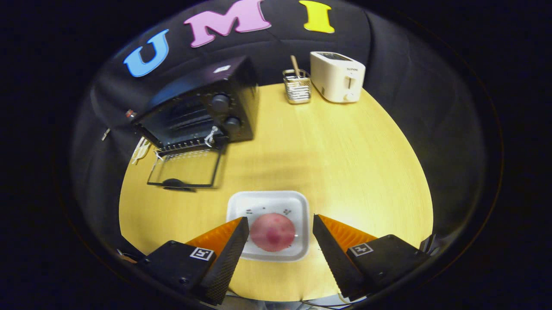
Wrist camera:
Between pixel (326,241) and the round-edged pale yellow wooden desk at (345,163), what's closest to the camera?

Pixel (326,241)

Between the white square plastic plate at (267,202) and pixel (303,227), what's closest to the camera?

Pixel (303,227)

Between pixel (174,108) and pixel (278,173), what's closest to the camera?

Pixel (278,173)

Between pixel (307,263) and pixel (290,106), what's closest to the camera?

Pixel (307,263)

